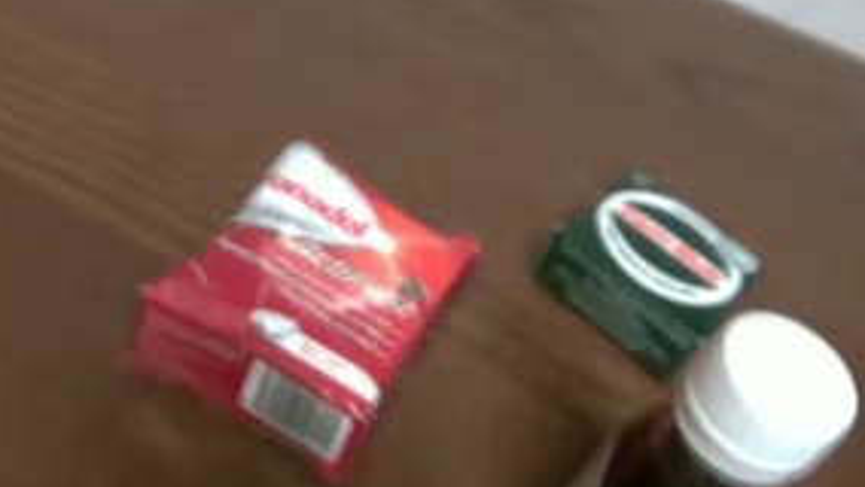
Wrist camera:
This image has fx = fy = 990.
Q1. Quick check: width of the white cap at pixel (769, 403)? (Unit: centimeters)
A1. 3.5

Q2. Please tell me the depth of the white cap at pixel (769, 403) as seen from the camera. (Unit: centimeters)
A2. 18.8

